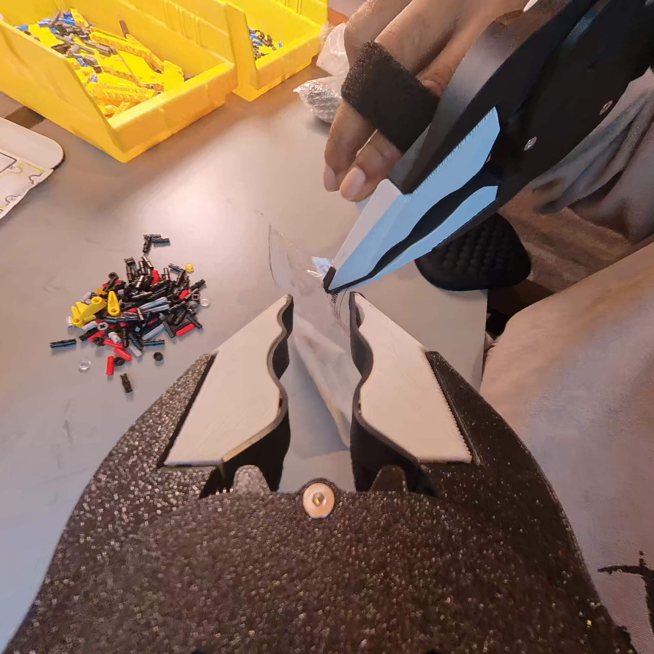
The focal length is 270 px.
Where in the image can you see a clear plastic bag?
(318,346)

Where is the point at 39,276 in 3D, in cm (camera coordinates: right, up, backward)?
(-26.0, 4.5, -24.8)

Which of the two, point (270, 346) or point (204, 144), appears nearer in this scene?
point (270, 346)

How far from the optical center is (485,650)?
0.04 m

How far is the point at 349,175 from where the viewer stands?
0.435ft

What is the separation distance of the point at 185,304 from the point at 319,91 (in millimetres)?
361

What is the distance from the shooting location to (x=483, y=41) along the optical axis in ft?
0.29

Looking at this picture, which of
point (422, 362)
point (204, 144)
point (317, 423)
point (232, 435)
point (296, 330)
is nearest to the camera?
point (232, 435)

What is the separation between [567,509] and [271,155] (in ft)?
1.58

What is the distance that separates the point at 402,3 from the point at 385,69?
3.4cm

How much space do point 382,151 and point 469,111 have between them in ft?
0.12

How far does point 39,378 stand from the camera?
0.710ft

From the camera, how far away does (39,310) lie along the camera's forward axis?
0.777 ft

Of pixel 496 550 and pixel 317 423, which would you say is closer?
pixel 496 550

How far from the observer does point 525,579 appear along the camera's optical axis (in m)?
0.04

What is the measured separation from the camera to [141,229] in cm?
29.1

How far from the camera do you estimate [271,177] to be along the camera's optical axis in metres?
0.37

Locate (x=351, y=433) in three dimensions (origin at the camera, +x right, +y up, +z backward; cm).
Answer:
(0.7, -3.2, -8.1)
